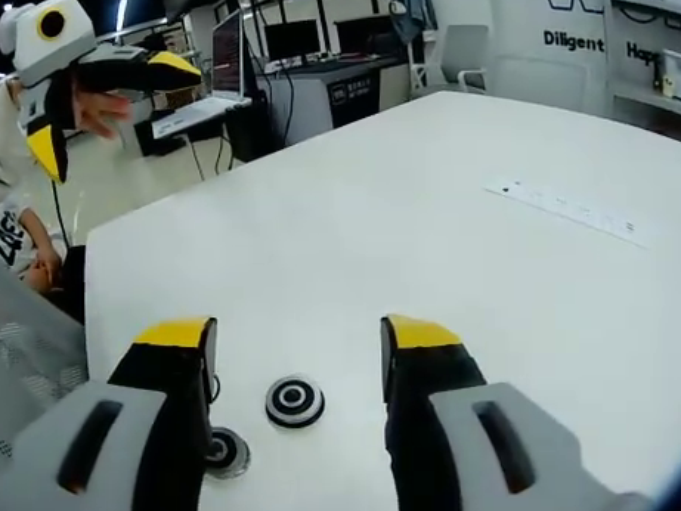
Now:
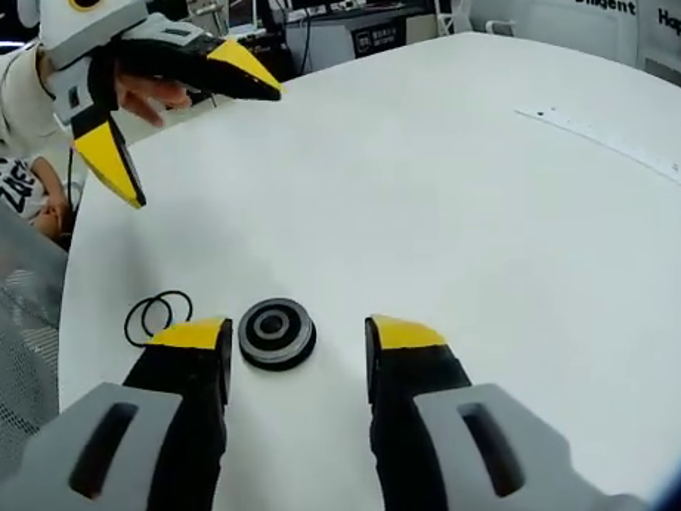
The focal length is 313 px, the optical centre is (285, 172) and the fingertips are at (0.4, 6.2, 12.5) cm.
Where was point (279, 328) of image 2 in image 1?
[298, 398]
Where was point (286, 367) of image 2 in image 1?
[303, 425]
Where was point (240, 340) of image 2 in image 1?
[266, 405]
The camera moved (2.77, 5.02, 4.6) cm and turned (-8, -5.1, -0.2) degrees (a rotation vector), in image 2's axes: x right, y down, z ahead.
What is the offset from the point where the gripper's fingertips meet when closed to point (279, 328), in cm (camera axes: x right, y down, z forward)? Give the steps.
In image 1: (298, 398)
Lens distortion: large, but it has little effect on this depth
Without the rotation = (298, 398) rotated by (8, 5.1, 0.2) degrees = (323, 339)
Parallax in x = 323 - 279 = 44 px
Pixels from centre = 323 - 285 = 38 px
Depth = (focal length * move right - pixels from centre * move ahead) / parallax = (313 * 2.77 - 38 * 4.6) / 44 = (867.01 - 174.8) / 44 = 692.21 / 44 = 15.7 cm
Right of the camera: about -0.3 cm
Down from the camera: about 8.6 cm
Offset = (right, down, depth) - fingertips = (-0.3, 8.6, 15.7) - (0.4, 6.2, 12.5) = (-0.7, 2.4, 3.2) cm
Between the fingers? no
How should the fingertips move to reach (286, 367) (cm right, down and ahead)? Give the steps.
In image 1: (303, 425)
Lens distortion: too large to triangulate
Estimated depth: about 14.5 cm
Right of the camera: about 0.0 cm
Down from the camera: about 10.5 cm
Offset = (right, down, depth) - fingertips = (0.0, 10.5, 14.5) - (0.4, 6.2, 12.5) = (-0.4, 4.3, 2.0) cm
Between the fingers? no
